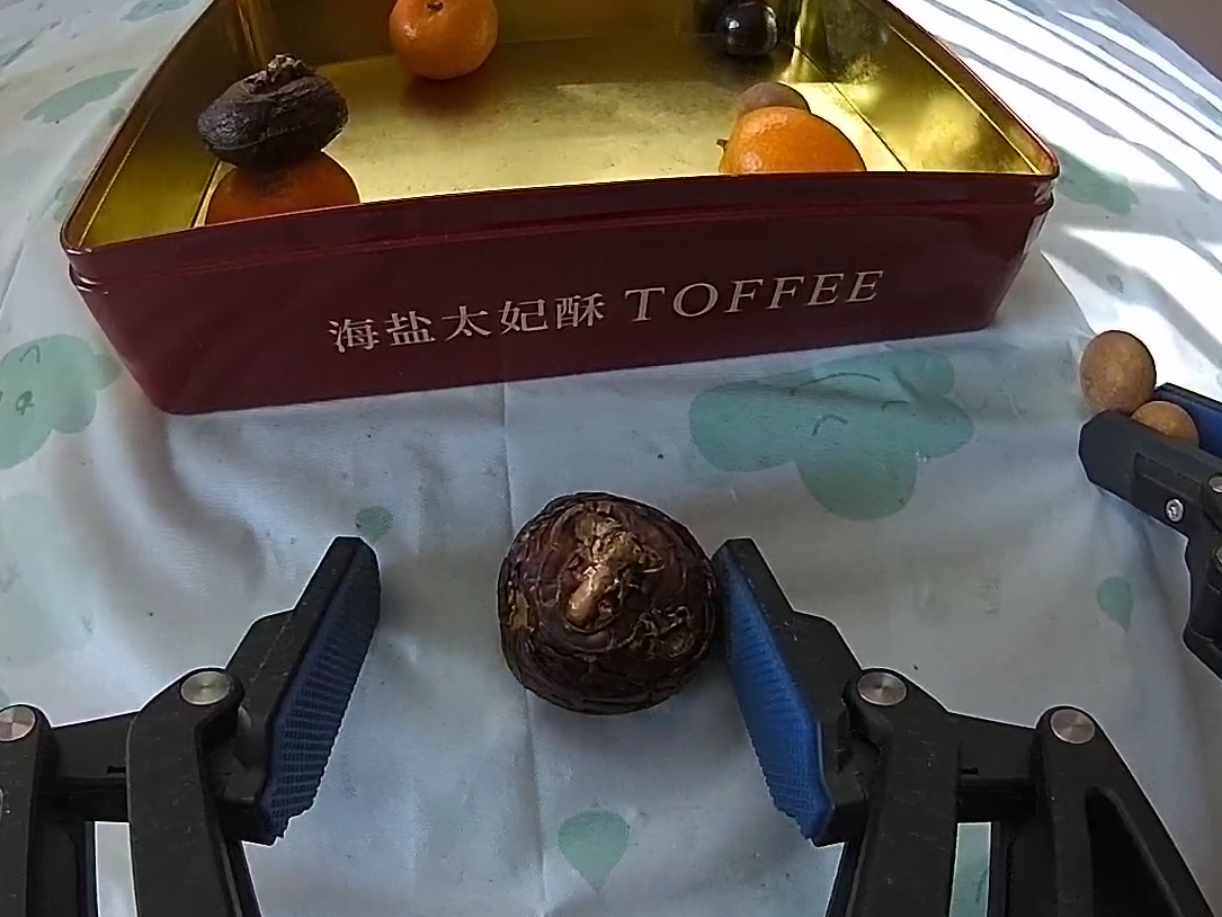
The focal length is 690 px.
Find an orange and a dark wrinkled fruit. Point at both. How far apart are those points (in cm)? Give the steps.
Orange: pixel (446, 21), depth ~ 22.3 cm
Dark wrinkled fruit: pixel (608, 617), depth ~ 10.0 cm
Difference in the image plane ~ 16.7 cm
Depth difference = 22.3 - 10.0 = 12.3 cm
Distance = sqrt(difference in the image plane**2 + depth difference**2) = sqrt(16.7**2 + 12.3**2) = 20.7 cm
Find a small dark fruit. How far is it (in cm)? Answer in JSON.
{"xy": [747, 27], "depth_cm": 24.7}
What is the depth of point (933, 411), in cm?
14.6
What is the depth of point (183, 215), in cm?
18.6
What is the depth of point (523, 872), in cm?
9.1
